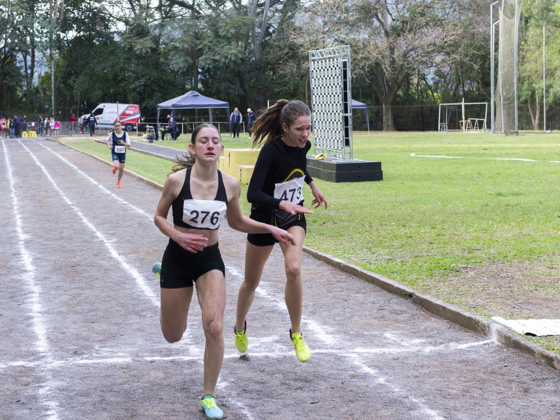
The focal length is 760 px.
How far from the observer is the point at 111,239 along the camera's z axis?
11599mm

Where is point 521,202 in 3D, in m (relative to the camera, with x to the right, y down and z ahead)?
(4.53, -0.15, 14.19)

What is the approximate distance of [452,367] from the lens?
5322 mm

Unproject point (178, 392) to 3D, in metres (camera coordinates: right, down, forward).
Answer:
(-0.64, 1.16, 4.81)

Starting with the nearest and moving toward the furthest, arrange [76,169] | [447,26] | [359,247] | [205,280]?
[205,280] < [359,247] < [76,169] < [447,26]

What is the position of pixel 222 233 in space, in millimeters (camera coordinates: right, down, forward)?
(-930, 388, 12260)

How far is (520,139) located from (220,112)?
30959mm

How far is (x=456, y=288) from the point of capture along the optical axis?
7493mm

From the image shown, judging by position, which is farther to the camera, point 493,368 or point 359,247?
point 359,247

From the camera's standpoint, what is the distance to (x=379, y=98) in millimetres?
64545

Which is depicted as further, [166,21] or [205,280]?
[166,21]

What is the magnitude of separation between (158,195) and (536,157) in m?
14.2

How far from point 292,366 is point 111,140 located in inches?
658

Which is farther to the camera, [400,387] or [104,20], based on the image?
[104,20]

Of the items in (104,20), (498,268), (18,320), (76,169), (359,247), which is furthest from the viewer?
(104,20)

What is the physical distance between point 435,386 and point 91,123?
185 ft

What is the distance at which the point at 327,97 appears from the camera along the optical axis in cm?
2117

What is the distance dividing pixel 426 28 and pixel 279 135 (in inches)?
2021

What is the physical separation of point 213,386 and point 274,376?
0.82m

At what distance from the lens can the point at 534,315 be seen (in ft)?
20.9

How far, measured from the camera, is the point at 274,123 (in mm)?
5586

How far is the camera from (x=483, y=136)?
4554 centimetres

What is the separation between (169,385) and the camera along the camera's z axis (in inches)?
195
